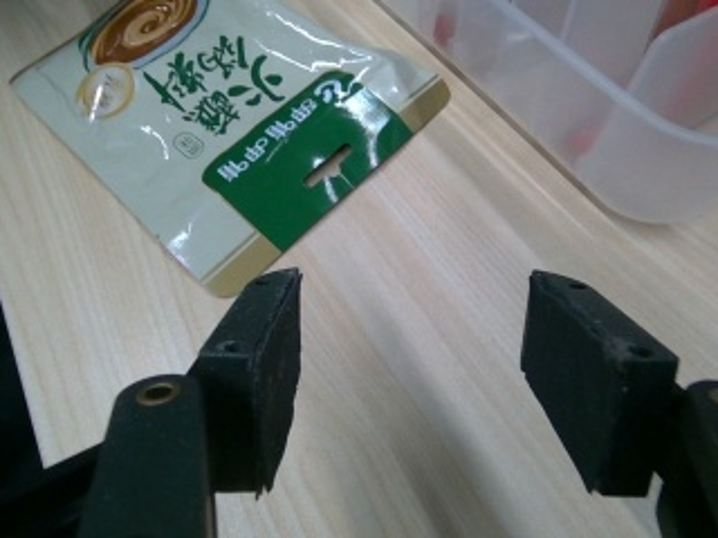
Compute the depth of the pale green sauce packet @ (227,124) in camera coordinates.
About 20.2 cm.
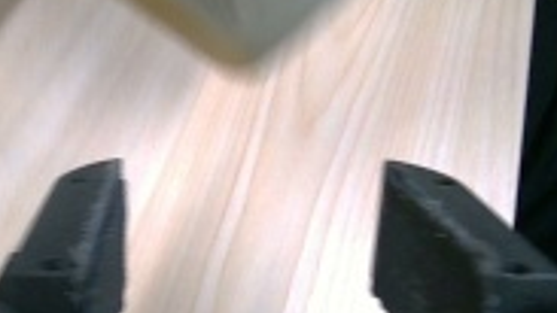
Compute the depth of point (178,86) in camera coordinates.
About 20.9 cm.
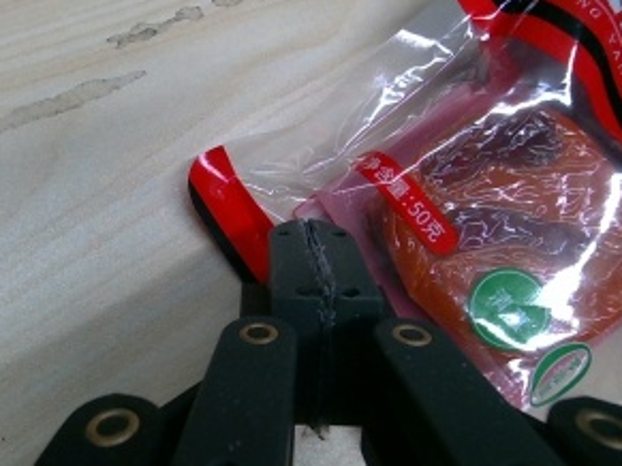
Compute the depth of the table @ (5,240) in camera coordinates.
About 9.6 cm.
